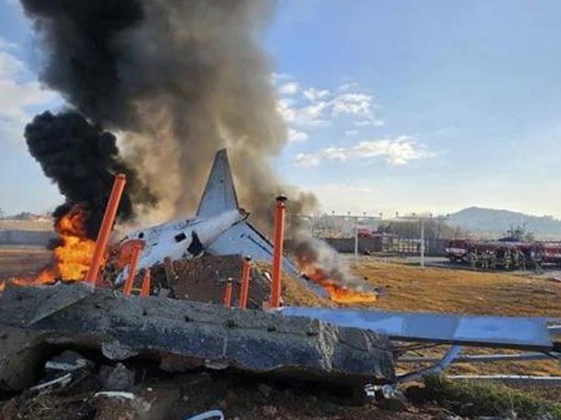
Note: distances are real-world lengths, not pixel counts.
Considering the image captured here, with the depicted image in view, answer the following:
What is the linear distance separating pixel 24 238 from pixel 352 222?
3161 cm

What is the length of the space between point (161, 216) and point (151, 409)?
19.5 m

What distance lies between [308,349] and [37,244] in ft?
132

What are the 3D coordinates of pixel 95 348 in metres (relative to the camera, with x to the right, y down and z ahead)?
(-1.62, 1.22, 3.87)

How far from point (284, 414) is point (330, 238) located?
4472 cm

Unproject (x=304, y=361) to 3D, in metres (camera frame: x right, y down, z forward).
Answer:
(0.19, 1.22, 3.52)

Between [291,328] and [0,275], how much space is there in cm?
1985

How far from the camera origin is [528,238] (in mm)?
51655

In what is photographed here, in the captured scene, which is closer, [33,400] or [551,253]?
[33,400]

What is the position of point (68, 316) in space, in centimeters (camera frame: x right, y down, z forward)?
(-176, 88, 366)

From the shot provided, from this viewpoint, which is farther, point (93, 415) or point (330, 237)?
point (330, 237)

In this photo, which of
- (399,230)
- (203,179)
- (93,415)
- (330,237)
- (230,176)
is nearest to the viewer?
(93,415)

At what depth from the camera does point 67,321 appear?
3.65 m

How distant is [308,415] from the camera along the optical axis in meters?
3.47

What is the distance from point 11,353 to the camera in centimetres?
365

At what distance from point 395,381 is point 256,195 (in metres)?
18.7

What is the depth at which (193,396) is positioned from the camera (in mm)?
3512

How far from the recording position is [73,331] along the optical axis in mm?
3627

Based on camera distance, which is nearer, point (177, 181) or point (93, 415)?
point (93, 415)

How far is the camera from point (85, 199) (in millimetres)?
17726

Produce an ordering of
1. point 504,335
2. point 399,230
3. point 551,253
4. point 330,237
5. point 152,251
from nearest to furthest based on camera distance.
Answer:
point 504,335, point 152,251, point 551,253, point 330,237, point 399,230

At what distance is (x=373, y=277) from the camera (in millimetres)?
23773

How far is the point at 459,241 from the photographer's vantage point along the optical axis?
38.1m
